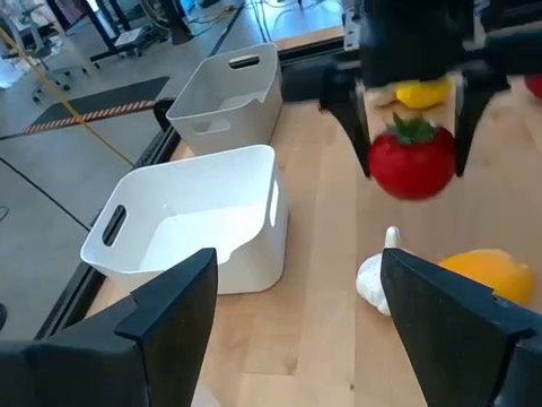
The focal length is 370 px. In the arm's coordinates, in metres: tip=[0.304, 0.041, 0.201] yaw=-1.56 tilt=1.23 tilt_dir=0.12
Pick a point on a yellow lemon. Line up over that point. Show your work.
Yellow lemon: at (487, 266)
Going straight down, the gripper lands: below the picture
Gap right in the picture: about 0.104 m
Gap up in the picture: about 0.099 m
Picture right, in the arm's axes = (cos(yaw), sin(yaw)) = (cos(-1.56), sin(-1.56)) = (0.011, -1.000)
Picture up, in the arm's axes = (-sin(yaw), cos(yaw)) = (1.000, 0.011)
Move = gap right * picture right + gap up * picture up = 0.104 * (0.011, -1.000) + 0.099 * (1.000, 0.011) = (0.100, -0.103) m
New position = tip + move = (0.304, 0.041) + (0.100, -0.103) = (0.404, -0.062) m
Distance to move = sqrt(0.100^2 + (-0.103)^2) = 0.144 m
Lined up to begin with (within 0.02 m)? 0.144 >= 0.02, so no
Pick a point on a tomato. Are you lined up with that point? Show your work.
Tomato: at (412, 153)
Going straight down, the gripper lands: below the picture
Gap right in the picture: about 0.075 m
Gap up in the picture: about 0.165 m
Picture right, in the arm's axes = (cos(yaw), sin(yaw)) = (cos(-1.56), sin(-1.56)) = (0.011, -1.000)
Picture up, in the arm's axes = (-sin(yaw), cos(yaw)) = (1.000, 0.011)
Move = gap right * picture right + gap up * picture up = 0.075 * (0.011, -1.000) + 0.165 * (1.000, 0.011) = (0.166, -0.073) m
New position = tip + move = (0.304, 0.041) + (0.166, -0.073) = (0.470, -0.032) m
Distance to move = sqrt(0.166^2 + (-0.073)^2) = 0.181 m
Lined up (within 0.02 m)? 0.181 >= 0.02, so no
